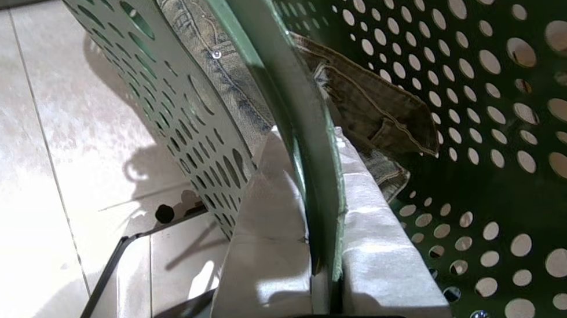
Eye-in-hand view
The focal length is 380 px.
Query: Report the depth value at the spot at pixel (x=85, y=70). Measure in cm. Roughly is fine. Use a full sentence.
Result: Looking through the camera, the spot at pixel (x=85, y=70) is about 66 cm away.
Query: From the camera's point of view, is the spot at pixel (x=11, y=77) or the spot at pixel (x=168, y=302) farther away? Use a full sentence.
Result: Of the spot at pixel (x=168, y=302) and the spot at pixel (x=11, y=77), the camera is farther from the spot at pixel (x=11, y=77).
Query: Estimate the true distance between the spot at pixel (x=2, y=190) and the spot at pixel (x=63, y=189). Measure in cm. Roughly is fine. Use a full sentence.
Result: The distance separating the spot at pixel (x=2, y=190) and the spot at pixel (x=63, y=189) is roughly 9 cm.
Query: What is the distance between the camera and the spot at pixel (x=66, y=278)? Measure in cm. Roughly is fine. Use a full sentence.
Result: Measured from the camera, the spot at pixel (x=66, y=278) is 61 cm away.
